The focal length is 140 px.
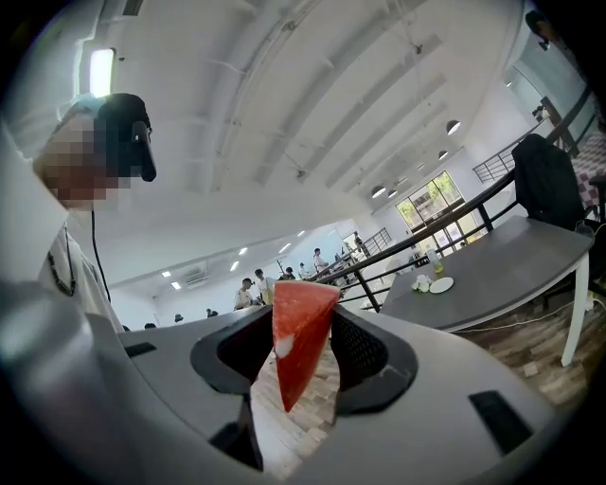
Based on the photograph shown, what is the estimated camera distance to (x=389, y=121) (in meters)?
3.238

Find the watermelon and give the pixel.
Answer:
(296, 350)

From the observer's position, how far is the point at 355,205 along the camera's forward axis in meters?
6.406

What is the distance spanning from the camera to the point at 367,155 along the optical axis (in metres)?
4.386

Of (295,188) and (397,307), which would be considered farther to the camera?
(295,188)

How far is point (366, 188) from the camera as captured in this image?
667.2 centimetres

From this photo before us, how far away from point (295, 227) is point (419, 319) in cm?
324.1

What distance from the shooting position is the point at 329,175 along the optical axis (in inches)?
194.41

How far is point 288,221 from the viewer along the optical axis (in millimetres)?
3547

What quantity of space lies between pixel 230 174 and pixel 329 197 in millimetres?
3670

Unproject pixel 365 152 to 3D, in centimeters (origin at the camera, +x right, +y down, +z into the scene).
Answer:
(201.5, -279.0, 405.4)

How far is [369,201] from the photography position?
23.960ft

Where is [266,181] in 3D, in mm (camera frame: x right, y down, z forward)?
(-891, -1359, 3280)

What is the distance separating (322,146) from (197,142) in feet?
9.613

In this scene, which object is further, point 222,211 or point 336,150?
point 336,150

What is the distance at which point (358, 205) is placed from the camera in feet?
21.724

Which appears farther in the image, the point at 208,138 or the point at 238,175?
the point at 238,175

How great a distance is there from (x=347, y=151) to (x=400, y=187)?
3991mm
